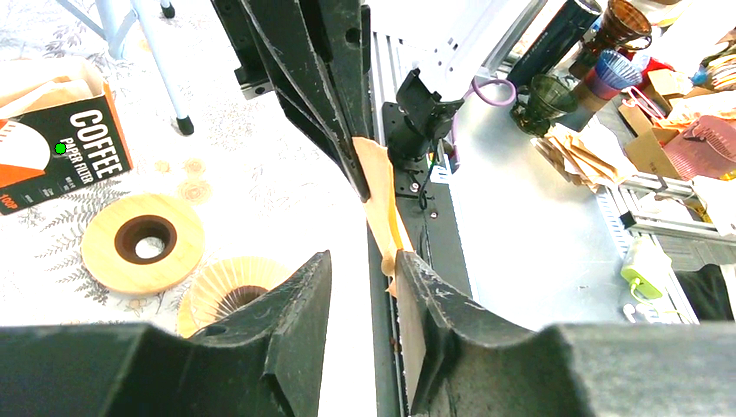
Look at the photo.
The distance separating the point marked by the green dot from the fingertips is forty centimetres.
